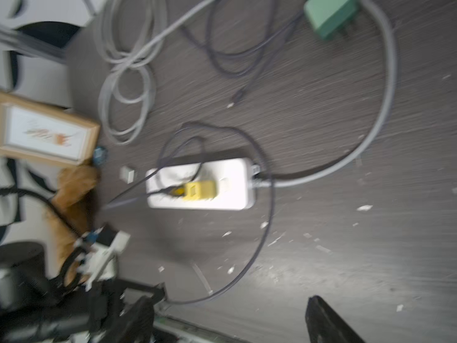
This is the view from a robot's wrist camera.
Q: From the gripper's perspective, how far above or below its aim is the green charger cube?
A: 14.6 centimetres up.
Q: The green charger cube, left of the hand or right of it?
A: Right.
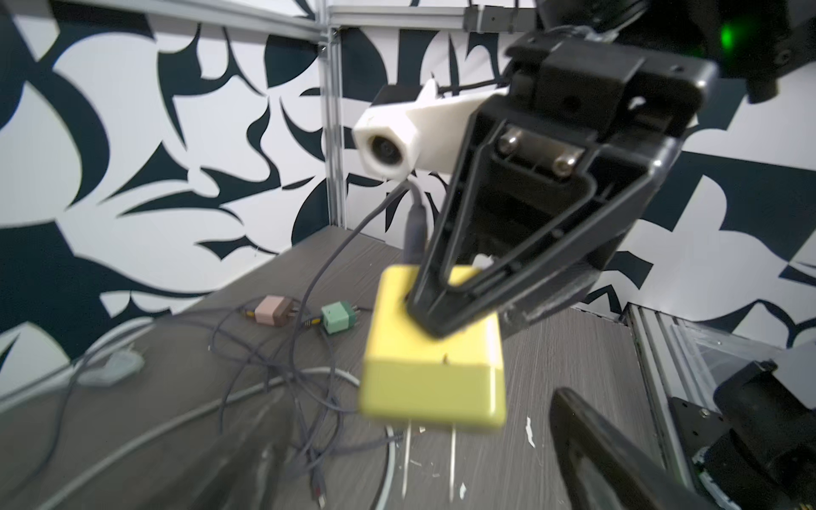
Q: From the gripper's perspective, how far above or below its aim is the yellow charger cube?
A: 2.7 centimetres up.
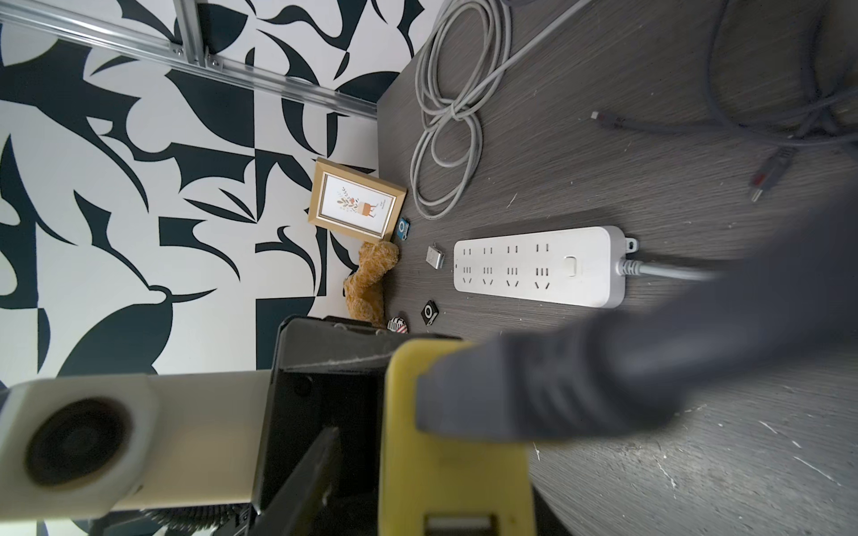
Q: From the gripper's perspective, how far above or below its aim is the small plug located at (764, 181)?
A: 4.6 centimetres up.
